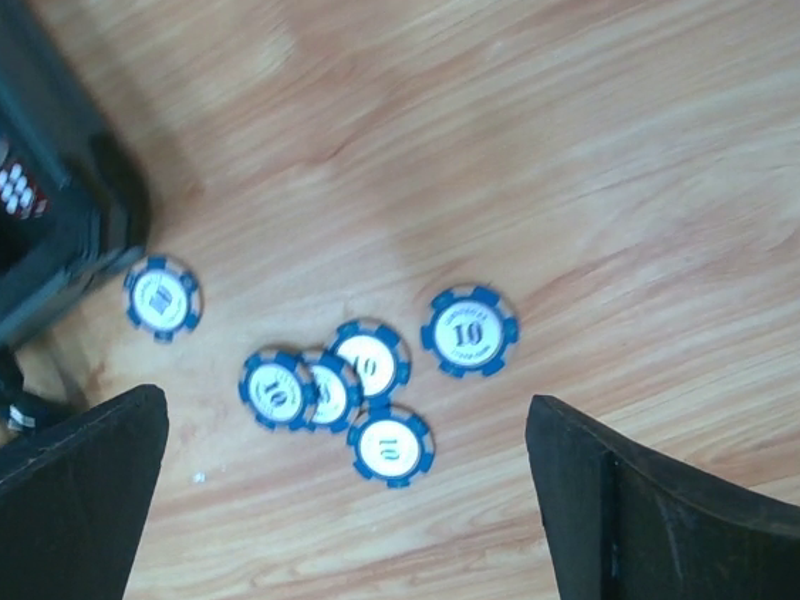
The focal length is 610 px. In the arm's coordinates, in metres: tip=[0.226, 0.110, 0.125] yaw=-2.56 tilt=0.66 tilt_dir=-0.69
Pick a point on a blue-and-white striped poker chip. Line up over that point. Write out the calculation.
Blue-and-white striped poker chip: pixel (472, 330)
Where the gripper would land: (416, 304)
Gap right in the image ~ 0.024 m
Gap up in the image ~ -0.010 m
Image right, in the arm's axes = (cos(yaw), sin(yaw)) = (cos(-2.56), sin(-2.56)) = (-0.836, -0.549)
Image up, in the arm's axes = (-sin(yaw), cos(yaw)) = (0.549, -0.836)
Move = gap right * image right + gap up * image up = 0.024 * (-0.836, -0.549) + (-0.010) * (0.549, -0.836) = (-0.026, -0.005) m
New position = tip + move = (0.226, 0.110) + (-0.026, -0.005) = (0.200, 0.105) m
Distance to move = sqrt((-0.026)**2 + (-0.005)**2) = 0.026 m
Lined up before the move (within 0.02 m)? 0.026 >= 0.02, so no
